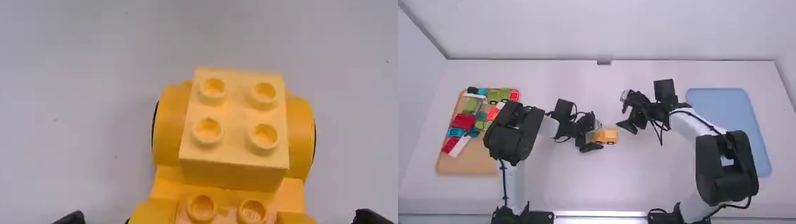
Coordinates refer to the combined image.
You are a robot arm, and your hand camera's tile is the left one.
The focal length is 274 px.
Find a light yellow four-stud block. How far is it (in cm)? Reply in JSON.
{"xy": [235, 125], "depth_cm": 8.7}
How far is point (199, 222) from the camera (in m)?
0.08
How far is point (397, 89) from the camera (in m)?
0.15
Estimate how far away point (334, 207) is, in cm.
11.3
